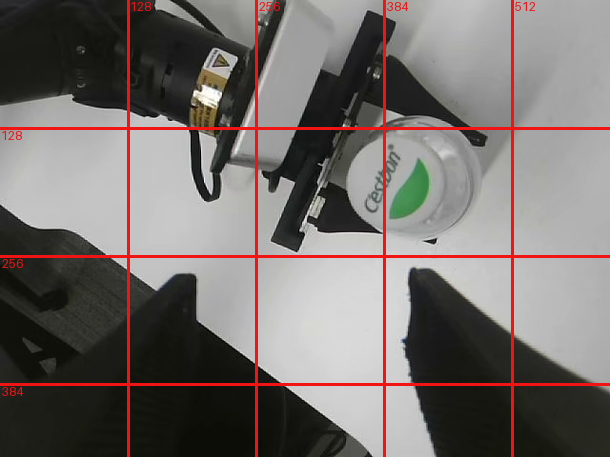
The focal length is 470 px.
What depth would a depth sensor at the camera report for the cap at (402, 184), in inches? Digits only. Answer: 5.7
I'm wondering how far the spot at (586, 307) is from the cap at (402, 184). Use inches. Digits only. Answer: 8.3
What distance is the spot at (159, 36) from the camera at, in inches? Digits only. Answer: 9.8
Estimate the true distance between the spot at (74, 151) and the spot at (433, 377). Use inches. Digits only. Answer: 15.9
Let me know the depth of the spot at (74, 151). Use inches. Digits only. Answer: 16.5
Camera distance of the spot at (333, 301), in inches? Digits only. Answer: 13.7
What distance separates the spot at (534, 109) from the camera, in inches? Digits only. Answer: 11.3
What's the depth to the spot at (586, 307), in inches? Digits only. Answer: 11.4
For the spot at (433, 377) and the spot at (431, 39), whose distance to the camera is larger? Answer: spot at (431, 39)
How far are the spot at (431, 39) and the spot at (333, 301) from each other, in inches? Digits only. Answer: 7.6
